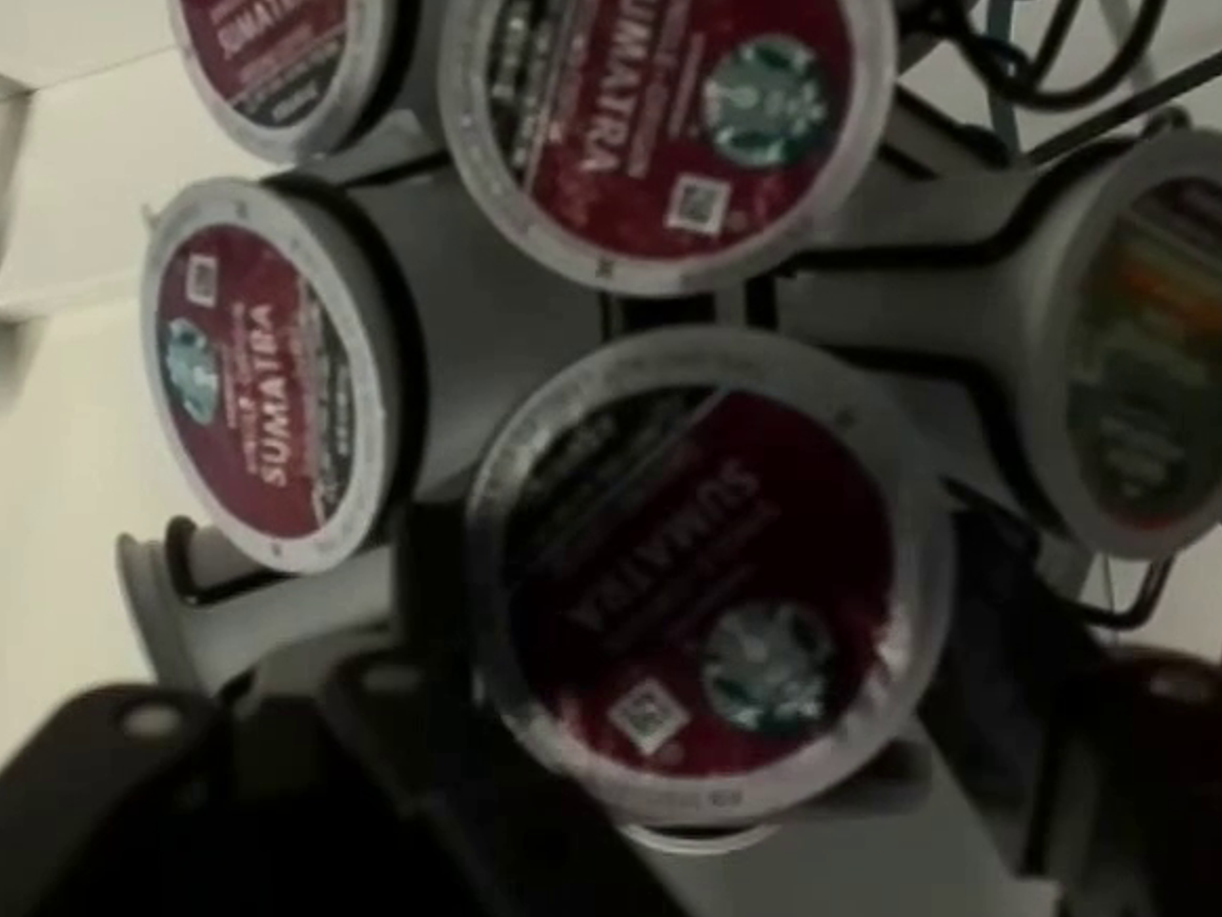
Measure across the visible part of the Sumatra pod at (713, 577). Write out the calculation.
Actual size ≈ 5.0 cm
Edge pixels: (692, 327), (734, 826)
Size in pixels = sqrt((734 - 692)^2 + (826 - 327)^2) = 501 px
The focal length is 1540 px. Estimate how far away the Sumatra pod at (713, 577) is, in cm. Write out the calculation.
Depth = focal length * actual size / size in pixels = 1540 * 5.0 / 501 = 15.4 cm
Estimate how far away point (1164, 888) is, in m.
0.092
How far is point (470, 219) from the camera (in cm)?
18.1
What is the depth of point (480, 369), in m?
0.180
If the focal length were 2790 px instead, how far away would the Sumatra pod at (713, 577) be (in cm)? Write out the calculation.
Depth = focal length * actual size / size in pixels = 2790 * 5.0 / 501 = 27.8 cm
